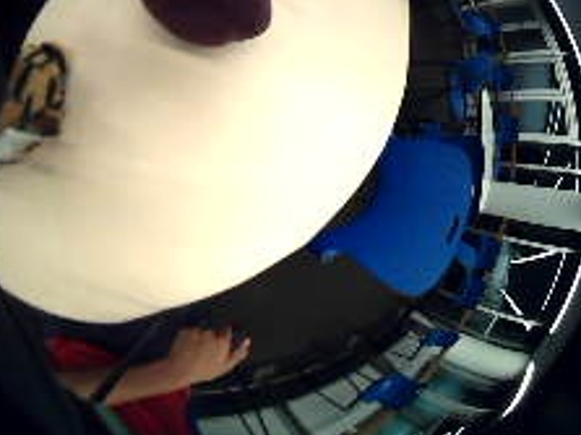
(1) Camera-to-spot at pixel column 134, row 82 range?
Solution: I'd say 0.106 metres.
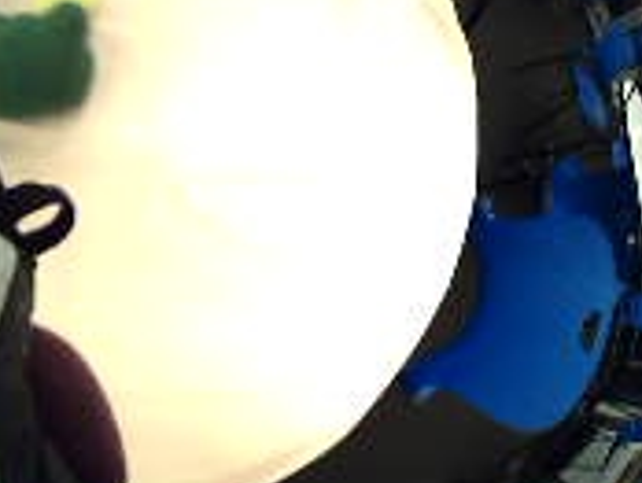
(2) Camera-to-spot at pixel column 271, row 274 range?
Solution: I'd say 0.270 metres.
